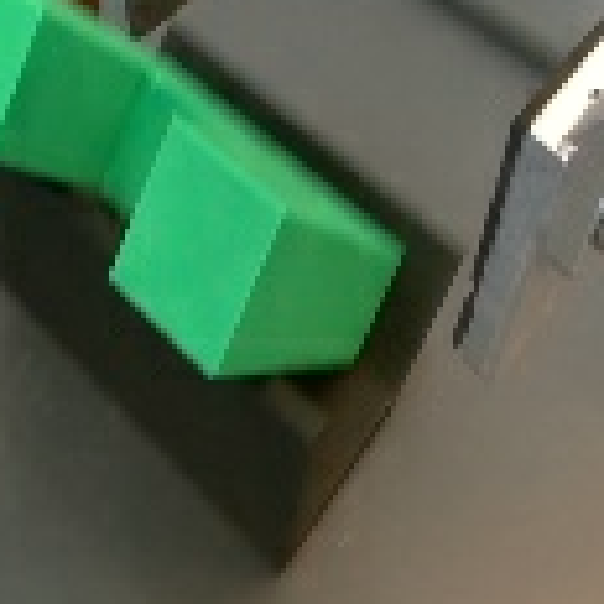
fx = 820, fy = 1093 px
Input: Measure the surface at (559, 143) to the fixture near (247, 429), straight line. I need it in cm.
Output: roughly 12 cm
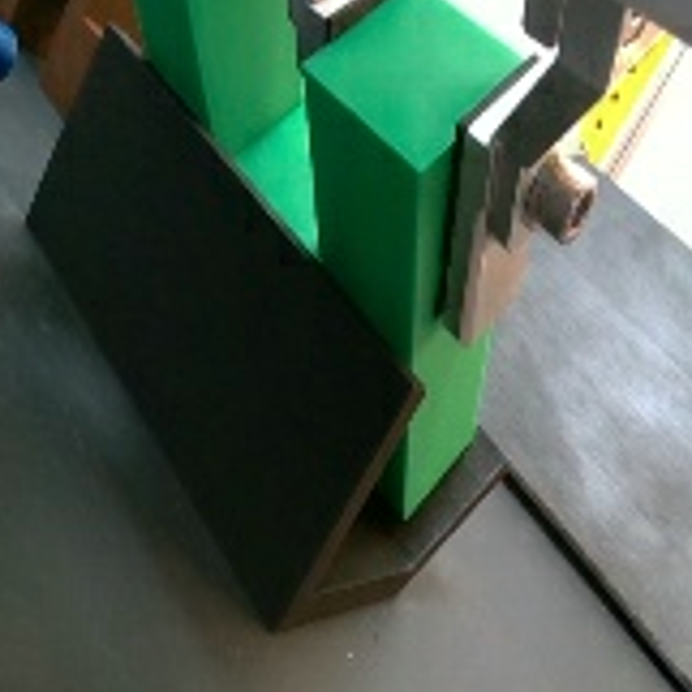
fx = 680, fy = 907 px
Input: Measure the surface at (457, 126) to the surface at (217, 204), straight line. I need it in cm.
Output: roughly 6 cm
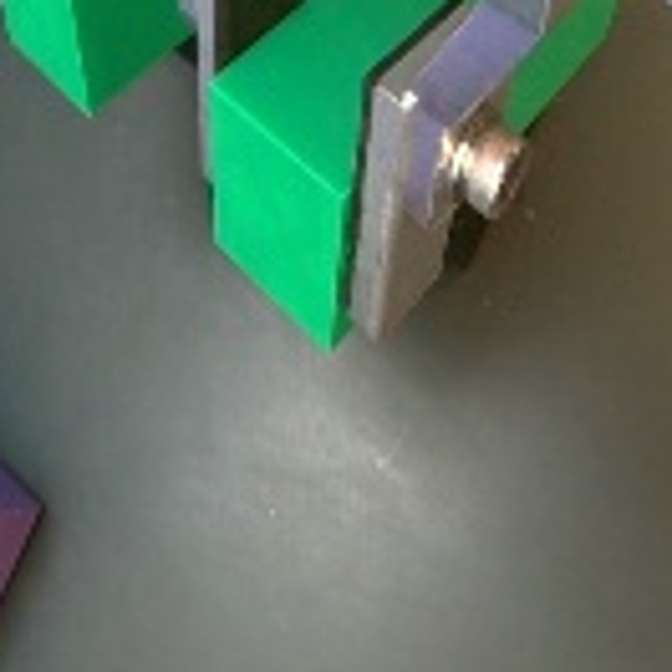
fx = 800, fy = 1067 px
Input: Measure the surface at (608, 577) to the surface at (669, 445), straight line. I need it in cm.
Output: roughly 3 cm
